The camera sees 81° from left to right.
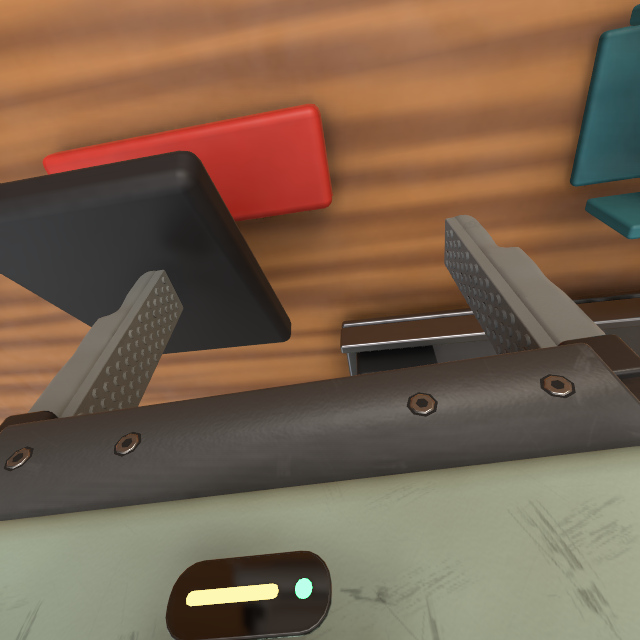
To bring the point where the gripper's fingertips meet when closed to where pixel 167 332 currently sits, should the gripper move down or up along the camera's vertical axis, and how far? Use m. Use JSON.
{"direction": "down", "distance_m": 0.027}

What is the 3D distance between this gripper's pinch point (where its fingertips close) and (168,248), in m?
0.056

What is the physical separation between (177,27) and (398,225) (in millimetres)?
175

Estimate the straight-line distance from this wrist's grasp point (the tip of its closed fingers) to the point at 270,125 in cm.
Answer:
11.2

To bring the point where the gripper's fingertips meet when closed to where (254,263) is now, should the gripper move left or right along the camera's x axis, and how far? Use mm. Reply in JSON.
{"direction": "left", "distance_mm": 25}

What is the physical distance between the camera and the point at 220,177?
23.3 cm

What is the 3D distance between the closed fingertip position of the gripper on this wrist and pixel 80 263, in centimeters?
9.6

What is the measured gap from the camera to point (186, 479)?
57 millimetres

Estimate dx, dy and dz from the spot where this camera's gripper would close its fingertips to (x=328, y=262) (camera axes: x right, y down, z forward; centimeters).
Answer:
(1.3, -2.2, 13.4)

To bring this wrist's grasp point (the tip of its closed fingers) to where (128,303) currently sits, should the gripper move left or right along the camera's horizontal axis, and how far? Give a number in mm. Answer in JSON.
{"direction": "left", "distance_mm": 62}

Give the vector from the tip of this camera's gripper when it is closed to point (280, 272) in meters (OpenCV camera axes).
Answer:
(-0.025, -0.015, 0.141)

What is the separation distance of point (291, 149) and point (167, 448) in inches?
7.91

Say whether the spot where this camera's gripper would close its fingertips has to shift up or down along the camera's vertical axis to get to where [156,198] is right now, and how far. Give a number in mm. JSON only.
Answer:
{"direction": "up", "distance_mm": 20}

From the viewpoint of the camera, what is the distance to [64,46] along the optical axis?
215 mm

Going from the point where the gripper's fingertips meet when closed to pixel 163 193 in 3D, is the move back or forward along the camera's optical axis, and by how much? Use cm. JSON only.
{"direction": "back", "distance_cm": 2.5}

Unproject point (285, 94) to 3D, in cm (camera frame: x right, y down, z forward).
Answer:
(-2.1, -13.4, 22.2)

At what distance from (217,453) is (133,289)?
0.334 ft

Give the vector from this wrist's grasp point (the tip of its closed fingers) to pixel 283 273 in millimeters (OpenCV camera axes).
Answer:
(-23, -15, 142)

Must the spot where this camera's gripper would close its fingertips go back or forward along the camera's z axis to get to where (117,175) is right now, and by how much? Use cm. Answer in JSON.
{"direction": "back", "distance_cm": 2.4}

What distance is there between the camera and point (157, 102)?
0.228 meters
